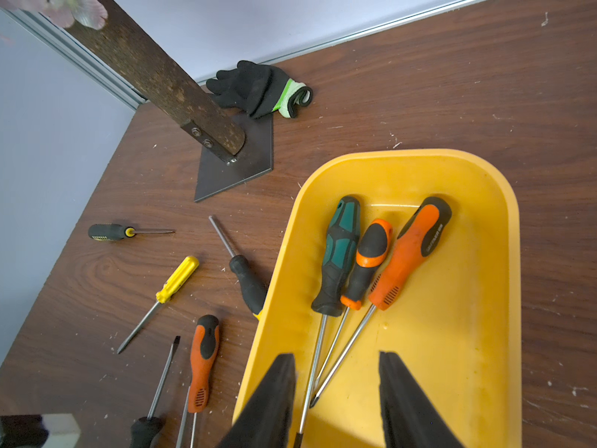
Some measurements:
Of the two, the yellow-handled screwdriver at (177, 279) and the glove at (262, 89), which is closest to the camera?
The yellow-handled screwdriver.
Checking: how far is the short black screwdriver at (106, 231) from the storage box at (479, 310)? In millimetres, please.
Approx. 563 millimetres.
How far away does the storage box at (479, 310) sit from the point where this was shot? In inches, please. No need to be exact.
Approx. 7 inches.
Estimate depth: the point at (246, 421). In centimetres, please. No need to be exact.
Approx. 7 centimetres.
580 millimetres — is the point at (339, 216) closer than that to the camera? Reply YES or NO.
YES.
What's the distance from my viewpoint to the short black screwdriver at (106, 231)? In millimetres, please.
Approx. 481 millimetres.
